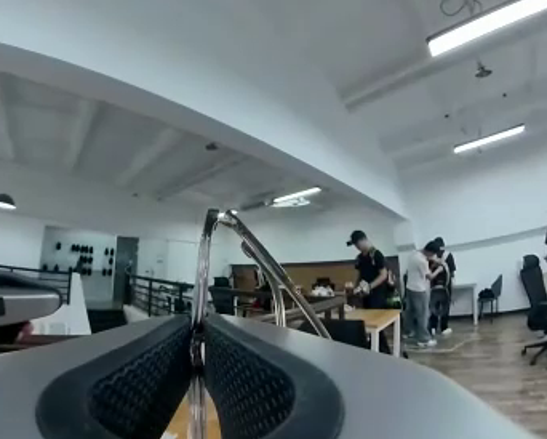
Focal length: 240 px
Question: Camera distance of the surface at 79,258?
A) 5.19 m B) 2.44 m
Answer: A

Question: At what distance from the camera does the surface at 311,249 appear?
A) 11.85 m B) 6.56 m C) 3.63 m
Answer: B

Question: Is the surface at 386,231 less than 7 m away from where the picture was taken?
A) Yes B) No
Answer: A

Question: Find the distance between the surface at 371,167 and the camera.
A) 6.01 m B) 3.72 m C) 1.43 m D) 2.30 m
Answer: B

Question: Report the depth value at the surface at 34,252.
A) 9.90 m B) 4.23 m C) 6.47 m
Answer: B

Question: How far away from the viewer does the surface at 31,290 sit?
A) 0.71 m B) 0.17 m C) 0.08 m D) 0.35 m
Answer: B

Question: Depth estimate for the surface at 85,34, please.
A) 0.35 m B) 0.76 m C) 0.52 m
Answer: B

